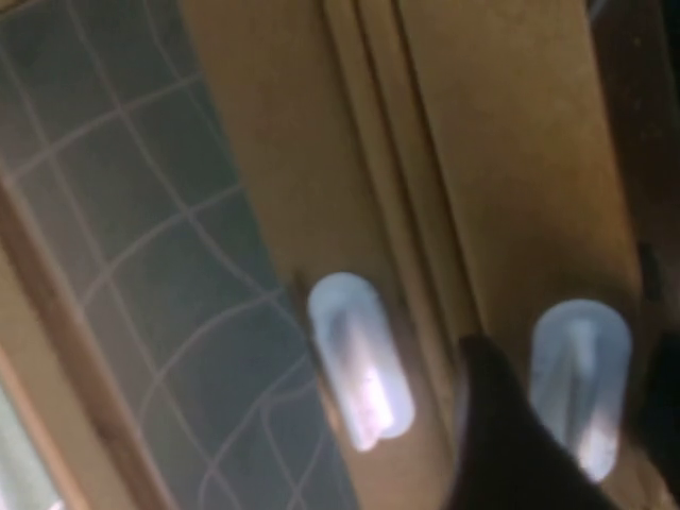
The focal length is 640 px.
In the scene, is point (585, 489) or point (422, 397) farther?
point (422, 397)

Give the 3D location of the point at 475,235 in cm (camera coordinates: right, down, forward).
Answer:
(2.4, -0.5, 10.8)

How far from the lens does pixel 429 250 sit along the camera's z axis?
113 millimetres

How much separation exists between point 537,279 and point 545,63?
0.113 ft

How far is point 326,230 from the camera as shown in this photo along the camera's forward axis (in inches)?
4.63

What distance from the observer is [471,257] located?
11.0 centimetres

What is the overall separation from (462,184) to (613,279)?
0.028 m

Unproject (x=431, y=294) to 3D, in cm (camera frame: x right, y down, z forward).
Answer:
(1.8, 0.6, 11.5)

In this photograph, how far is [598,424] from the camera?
10.8cm

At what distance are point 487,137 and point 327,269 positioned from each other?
38mm

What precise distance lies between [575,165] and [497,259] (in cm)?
1.9

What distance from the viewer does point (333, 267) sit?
0.394 ft

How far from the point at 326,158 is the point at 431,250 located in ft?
0.080

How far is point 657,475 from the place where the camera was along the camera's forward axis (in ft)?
0.355

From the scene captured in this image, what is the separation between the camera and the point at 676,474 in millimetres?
102

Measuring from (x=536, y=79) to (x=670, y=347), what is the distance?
5.2 cm

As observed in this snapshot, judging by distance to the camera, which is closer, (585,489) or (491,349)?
(585,489)

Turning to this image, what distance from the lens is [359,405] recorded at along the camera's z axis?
127 mm

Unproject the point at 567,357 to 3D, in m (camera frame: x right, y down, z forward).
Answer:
(0.039, 0.016, 0.107)

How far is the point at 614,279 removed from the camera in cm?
10.4

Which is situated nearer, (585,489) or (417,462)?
(585,489)
